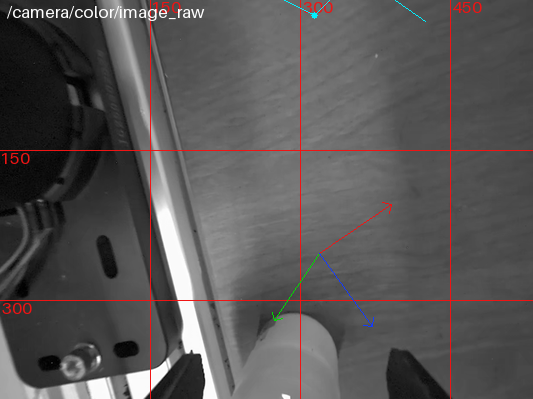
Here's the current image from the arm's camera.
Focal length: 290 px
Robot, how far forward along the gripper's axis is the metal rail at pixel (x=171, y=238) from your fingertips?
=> 3.4 centimetres
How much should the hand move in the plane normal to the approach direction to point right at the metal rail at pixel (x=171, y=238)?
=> left 5.2 centimetres, up 2.7 centimetres
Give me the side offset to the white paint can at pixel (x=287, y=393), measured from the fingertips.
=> left 0.4 centimetres
